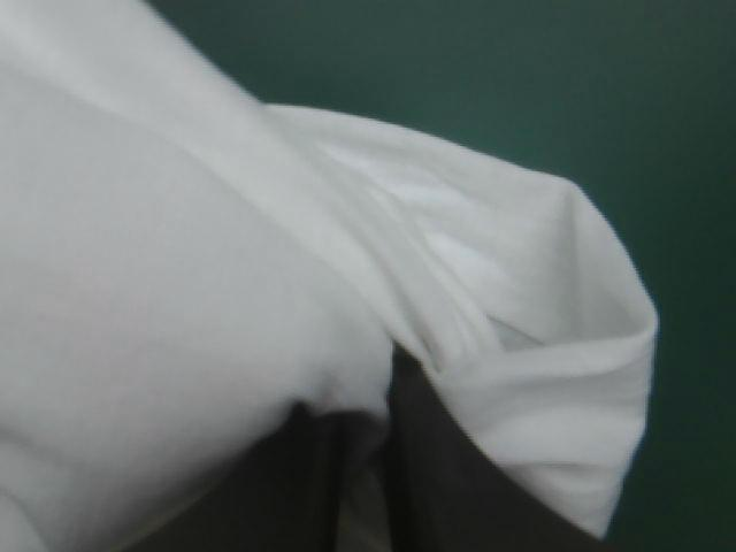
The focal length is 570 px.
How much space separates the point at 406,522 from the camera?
75mm

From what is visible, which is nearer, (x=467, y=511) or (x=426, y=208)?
(x=467, y=511)

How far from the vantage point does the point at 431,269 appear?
0.393ft

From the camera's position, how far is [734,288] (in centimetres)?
13.5

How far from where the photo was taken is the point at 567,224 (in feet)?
0.416

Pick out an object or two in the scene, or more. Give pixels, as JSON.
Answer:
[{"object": "white T-shirt", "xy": [183, 288]}]

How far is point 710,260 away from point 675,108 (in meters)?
0.036

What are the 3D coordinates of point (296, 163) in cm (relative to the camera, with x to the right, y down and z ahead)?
(-1.3, -1.7, 11.3)

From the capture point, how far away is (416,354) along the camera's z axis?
11.4cm

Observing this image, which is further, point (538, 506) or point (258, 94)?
point (258, 94)

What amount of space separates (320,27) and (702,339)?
4.49 inches

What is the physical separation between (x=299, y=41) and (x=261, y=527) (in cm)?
9.1

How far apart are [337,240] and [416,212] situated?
0.021m

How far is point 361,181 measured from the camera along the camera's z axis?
0.395ft

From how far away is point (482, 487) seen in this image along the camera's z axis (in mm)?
71

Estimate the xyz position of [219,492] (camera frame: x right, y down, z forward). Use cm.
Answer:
(-1.8, 3.0, 7.0)

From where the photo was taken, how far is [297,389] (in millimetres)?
104
